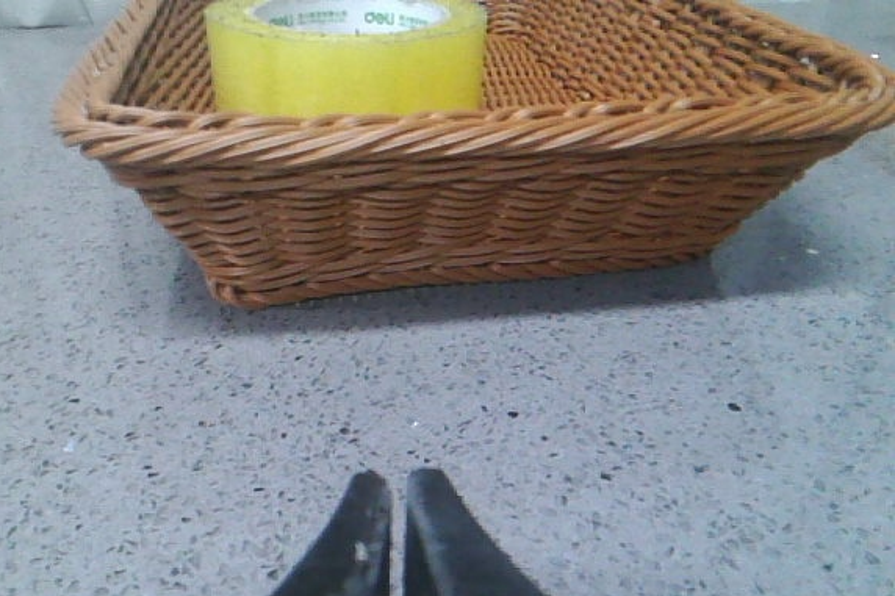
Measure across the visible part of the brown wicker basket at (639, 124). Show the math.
Real size: about 20.0 cm
Edges: (85, 154), (831, 154)
Size in pixels = 831 - 85 = 746 px
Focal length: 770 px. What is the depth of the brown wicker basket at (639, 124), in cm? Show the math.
Distance from the camera = focal length * real size / size in pixels = 770 * 20.0 / 746 = 20.6 cm
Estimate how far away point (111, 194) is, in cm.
31.9
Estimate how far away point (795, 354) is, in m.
0.226
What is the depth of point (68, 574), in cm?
16.2
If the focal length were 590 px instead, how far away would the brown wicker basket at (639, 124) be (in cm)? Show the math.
Distance from the camera = focal length * real size / size in pixels = 590 * 20.0 / 746 = 15.8 cm
